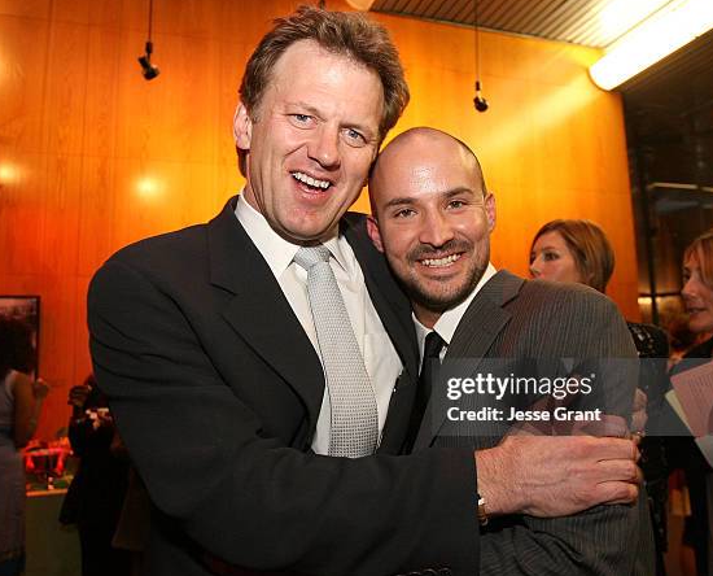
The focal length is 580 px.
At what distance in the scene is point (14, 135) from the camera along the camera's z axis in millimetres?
5085

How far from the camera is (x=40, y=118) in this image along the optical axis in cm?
514

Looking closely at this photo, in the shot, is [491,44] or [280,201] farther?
[491,44]

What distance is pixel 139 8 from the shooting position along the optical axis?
17.8 ft

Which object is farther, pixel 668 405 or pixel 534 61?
pixel 534 61

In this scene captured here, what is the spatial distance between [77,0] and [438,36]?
12.0 ft

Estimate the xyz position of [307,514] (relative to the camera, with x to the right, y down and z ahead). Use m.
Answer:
(-0.08, 0.35, 0.90)

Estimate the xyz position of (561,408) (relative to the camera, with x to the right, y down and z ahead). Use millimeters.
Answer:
(378, 221, 1067)

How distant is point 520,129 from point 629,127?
5.57 feet

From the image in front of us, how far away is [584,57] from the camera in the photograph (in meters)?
7.10

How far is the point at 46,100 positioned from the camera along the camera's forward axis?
16.9 ft

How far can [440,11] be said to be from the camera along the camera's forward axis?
6.30 metres

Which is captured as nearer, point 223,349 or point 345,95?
point 223,349

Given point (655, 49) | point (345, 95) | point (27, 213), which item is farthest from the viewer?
point (655, 49)

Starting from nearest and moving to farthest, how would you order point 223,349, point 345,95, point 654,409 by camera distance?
1. point 223,349
2. point 345,95
3. point 654,409

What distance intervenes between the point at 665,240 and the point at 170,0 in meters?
6.42

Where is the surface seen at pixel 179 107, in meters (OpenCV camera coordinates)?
(-1.67, -1.71, 5.52)

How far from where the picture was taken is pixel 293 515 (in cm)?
90

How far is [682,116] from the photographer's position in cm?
648

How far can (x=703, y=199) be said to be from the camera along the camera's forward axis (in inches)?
216

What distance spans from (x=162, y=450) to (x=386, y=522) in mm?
384

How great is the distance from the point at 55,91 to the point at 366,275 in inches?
192

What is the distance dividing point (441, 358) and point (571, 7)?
6.16 meters
